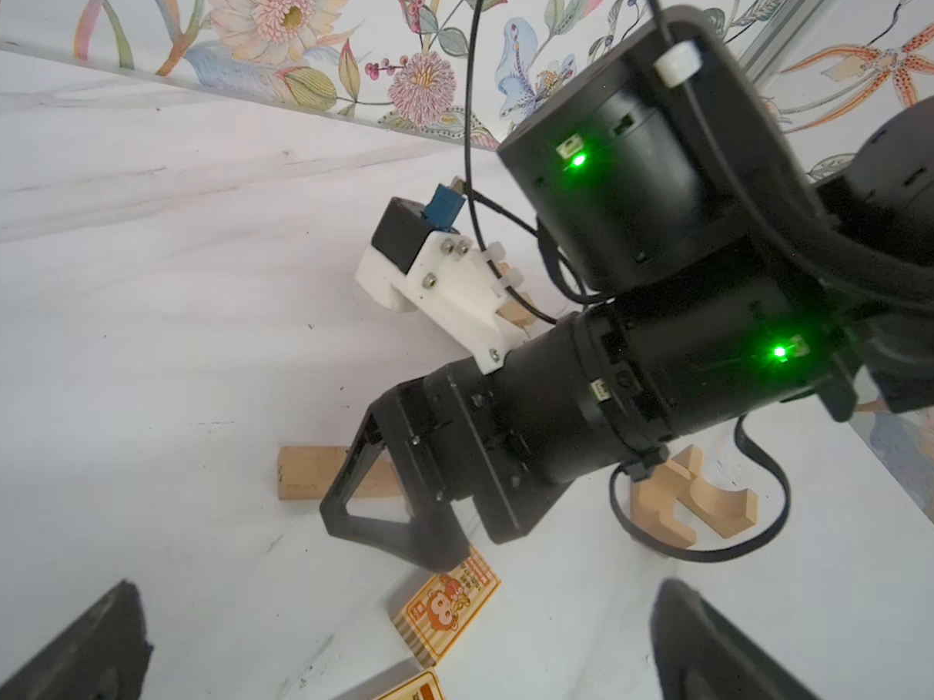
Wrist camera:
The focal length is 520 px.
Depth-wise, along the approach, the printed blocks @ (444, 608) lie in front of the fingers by 119 mm.
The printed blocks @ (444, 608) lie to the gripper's right.
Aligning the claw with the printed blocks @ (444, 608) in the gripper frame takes 25 mm to the right and 164 mm down.
